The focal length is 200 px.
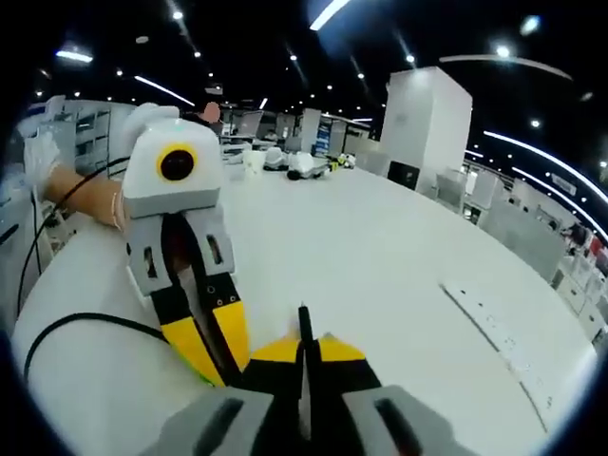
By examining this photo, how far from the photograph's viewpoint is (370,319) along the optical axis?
0.161m

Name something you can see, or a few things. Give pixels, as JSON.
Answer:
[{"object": "cable", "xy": [80, 317]}, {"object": "long white power strip", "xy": [501, 342]}]

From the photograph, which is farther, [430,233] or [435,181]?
[435,181]

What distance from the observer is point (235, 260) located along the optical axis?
20.8 cm

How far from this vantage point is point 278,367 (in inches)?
2.82

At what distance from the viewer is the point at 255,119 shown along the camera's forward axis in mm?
1444

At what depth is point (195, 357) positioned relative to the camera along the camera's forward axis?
3.24 inches

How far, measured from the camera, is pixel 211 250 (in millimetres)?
132

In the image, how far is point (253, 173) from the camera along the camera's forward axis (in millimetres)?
544

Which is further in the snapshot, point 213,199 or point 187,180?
point 213,199

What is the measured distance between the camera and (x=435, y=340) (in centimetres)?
13.9

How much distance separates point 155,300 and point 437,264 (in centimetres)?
34.4

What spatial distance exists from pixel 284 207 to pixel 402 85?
10.715ft

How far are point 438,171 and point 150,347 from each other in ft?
10.211

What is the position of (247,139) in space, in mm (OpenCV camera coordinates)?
(-518, -893, 1547)

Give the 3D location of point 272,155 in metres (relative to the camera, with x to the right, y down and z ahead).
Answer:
(-0.126, -0.315, 0.685)

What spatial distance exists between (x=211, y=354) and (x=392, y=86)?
3.668 m

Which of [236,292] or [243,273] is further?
[243,273]
